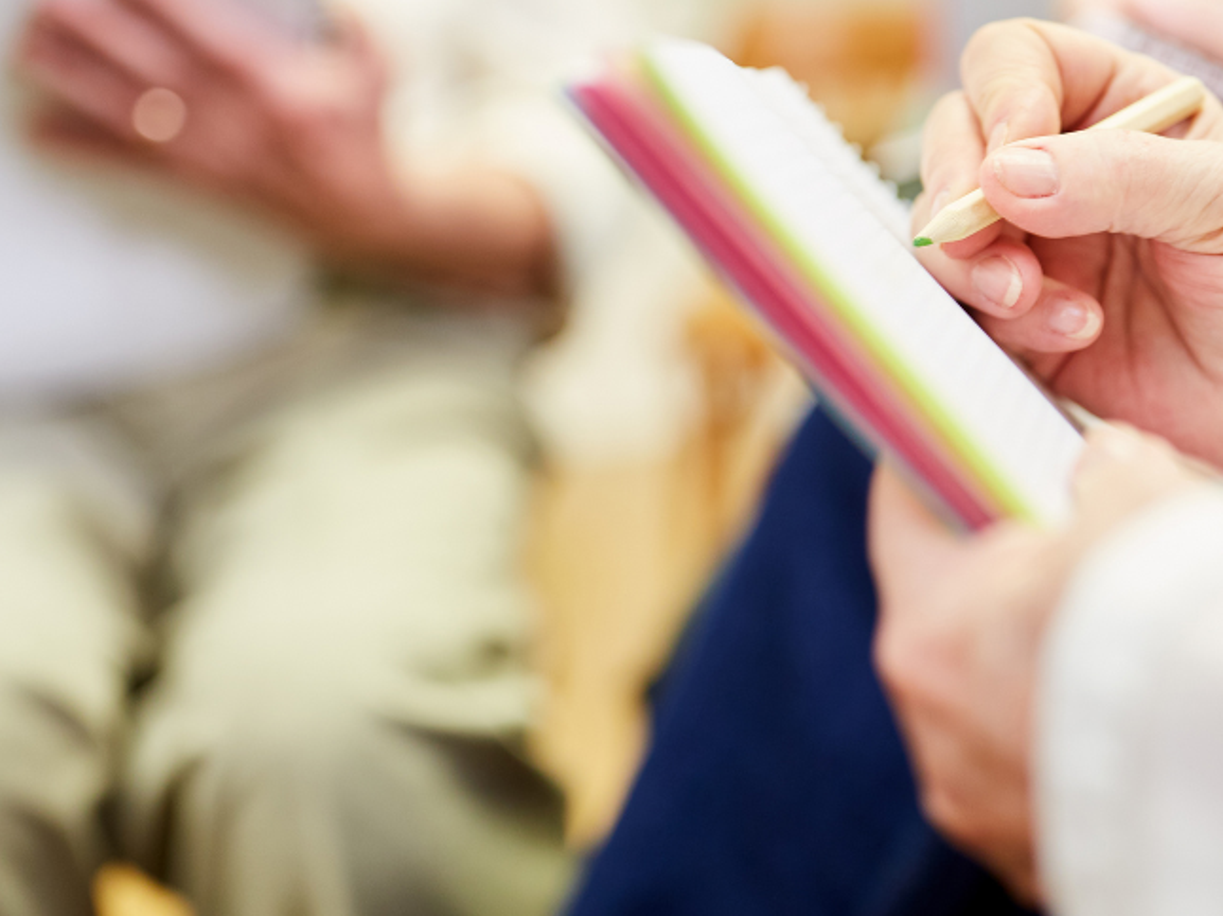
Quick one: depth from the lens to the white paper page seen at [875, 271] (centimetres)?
Approx. 44.3 centimetres
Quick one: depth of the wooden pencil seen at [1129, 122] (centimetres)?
Approx. 47.2 centimetres
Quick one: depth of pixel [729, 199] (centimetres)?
Approx. 43.1 centimetres
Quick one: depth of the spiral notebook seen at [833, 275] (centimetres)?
Approx. 43.1 centimetres
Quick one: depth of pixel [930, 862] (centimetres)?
Approx. 63.5 centimetres
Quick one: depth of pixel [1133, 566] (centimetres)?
Approx. 38.5 centimetres
